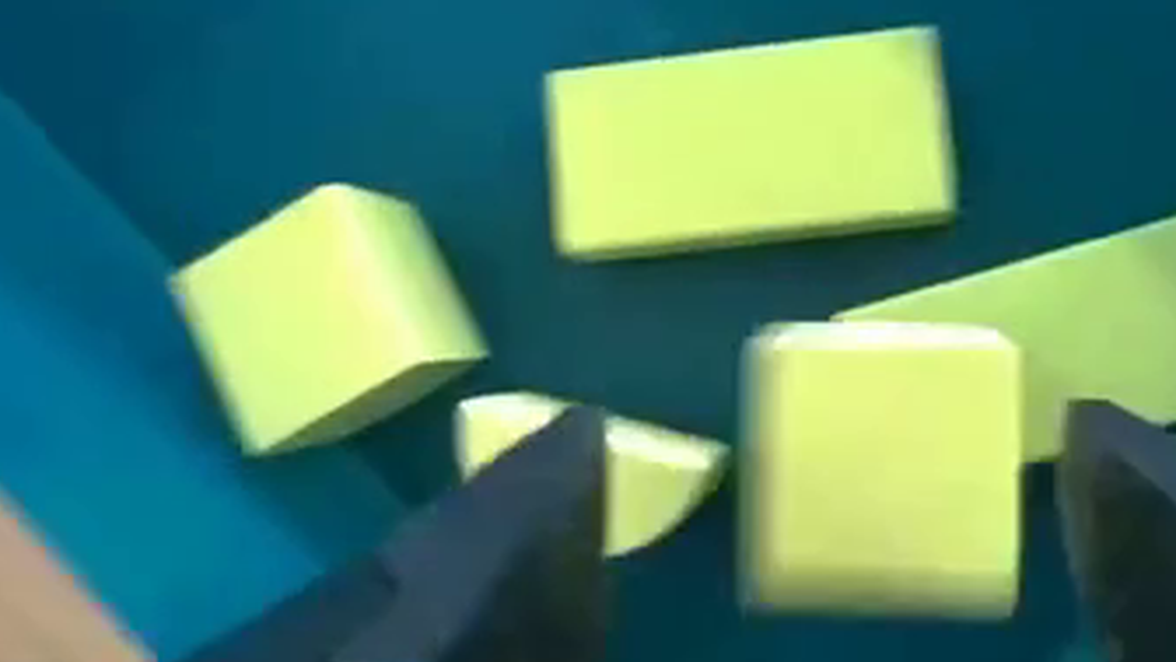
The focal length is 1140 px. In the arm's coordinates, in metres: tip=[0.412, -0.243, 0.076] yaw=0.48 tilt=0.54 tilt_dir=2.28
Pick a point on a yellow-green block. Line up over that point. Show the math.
Yellow-green block: pixel (880, 467)
Spot straight below the gripper: (859, 448)
Error right in the picture ≈ 0.002 m
Error up in the picture ≈ -0.002 m
Picture right, in the arm's axes = (cos(yaw), sin(yaw)) = (cos(0.48), sin(0.48)) = (0.887, 0.462)
Picture up, in the arm's axes = (-sin(yaw), cos(yaw)) = (-0.462, 0.887)
Move = error right * picture right + error up * picture up = 0.002 * (0.887, 0.462) + (-0.002) * (-0.462, 0.887) = (0.003, -0.001) m
New position = tip + move = (0.412, -0.243) + (0.003, -0.001) = (0.415, -0.244) m
Distance to move = sqrt(0.003^2 + (-0.001)^2) = 0.003 m
Lined up before moving (within 0.02 m)? 0.003 < 0.02, so yes
